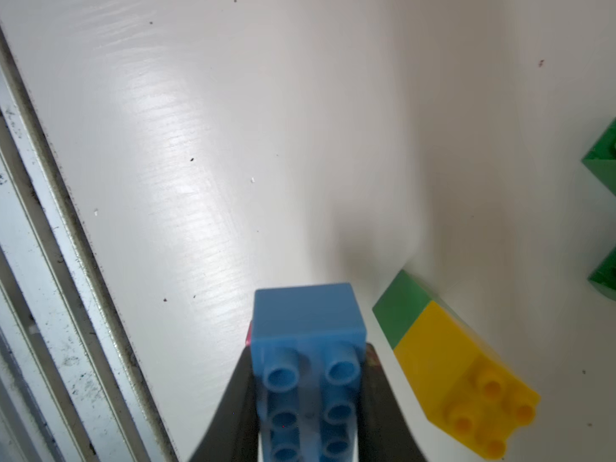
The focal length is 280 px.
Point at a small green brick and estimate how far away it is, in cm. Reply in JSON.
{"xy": [403, 301], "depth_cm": 15.4}
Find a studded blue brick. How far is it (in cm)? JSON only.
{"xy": [308, 336], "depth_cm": 8.1}
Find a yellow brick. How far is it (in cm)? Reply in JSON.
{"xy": [474, 399], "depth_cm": 10.5}
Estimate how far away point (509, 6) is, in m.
0.156
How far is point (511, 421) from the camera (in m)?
0.104
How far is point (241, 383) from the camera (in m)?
0.078
